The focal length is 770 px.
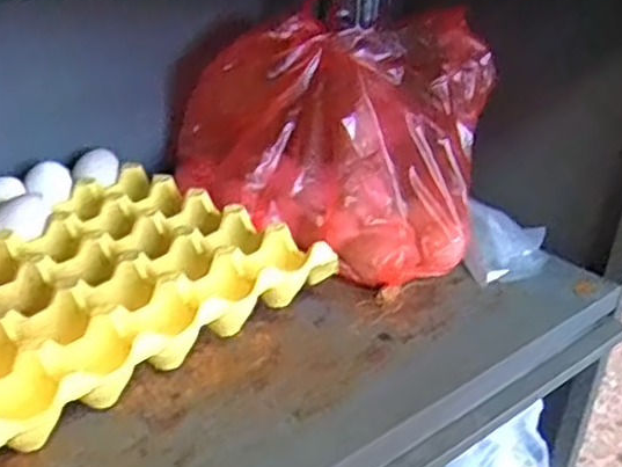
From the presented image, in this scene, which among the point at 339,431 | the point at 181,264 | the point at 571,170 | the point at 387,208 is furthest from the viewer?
the point at 571,170

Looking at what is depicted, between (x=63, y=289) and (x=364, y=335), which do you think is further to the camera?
(x=364, y=335)

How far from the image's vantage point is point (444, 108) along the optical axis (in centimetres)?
67.2

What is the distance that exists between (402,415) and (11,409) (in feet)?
0.828

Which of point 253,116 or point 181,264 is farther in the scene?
point 253,116

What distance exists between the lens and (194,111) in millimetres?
748

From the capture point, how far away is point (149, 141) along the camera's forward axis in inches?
30.78

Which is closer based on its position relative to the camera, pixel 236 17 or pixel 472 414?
pixel 472 414

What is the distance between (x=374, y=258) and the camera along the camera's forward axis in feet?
2.060

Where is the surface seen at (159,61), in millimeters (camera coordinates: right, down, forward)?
(-150, -170, 762)

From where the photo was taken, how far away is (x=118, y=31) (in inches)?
29.13

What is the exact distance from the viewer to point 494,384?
23.30 inches

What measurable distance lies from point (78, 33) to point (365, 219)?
33.1 centimetres

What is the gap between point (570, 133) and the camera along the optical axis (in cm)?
73.6

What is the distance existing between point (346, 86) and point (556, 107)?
0.222 metres

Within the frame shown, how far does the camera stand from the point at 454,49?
0.698m

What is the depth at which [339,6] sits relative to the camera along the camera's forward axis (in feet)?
2.466

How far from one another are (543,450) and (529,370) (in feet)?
0.398

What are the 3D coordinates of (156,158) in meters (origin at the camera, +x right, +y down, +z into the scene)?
(-0.159, -0.077, 0.792)

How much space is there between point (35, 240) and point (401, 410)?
0.312 meters

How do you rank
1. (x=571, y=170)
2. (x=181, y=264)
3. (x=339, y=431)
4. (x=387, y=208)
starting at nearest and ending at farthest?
(x=339, y=431)
(x=181, y=264)
(x=387, y=208)
(x=571, y=170)

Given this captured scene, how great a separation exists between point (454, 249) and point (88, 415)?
13.56 inches

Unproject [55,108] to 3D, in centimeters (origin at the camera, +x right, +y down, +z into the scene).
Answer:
(-24.7, -12.1, 74.1)
